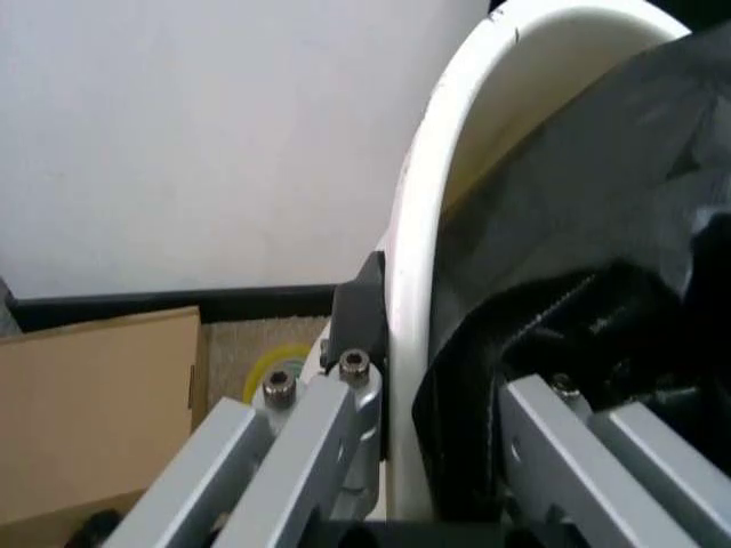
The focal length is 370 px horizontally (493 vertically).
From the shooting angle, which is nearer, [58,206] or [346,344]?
[346,344]

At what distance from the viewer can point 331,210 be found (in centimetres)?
50.3

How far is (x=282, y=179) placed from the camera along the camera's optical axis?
468 mm

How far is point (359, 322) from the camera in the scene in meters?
0.098

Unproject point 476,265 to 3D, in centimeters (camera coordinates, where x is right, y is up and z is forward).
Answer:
(3.1, 0.2, 10.0)

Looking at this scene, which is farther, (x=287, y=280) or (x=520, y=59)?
(x=287, y=280)

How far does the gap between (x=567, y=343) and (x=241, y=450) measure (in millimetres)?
77

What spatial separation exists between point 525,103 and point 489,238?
79 millimetres

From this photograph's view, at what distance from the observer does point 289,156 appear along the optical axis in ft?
1.488

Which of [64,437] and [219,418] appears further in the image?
[64,437]

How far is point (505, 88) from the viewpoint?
0.144 metres

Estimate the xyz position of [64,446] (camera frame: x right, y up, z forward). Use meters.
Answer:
(-0.326, -0.139, 0.400)

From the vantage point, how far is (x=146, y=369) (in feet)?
1.504

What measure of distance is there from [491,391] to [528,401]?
0.010 metres

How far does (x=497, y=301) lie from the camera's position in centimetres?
9.0

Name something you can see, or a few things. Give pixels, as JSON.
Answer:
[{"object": "bag film", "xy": [594, 194]}]

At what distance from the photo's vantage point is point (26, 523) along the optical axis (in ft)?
1.202

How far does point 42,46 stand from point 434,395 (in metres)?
0.465
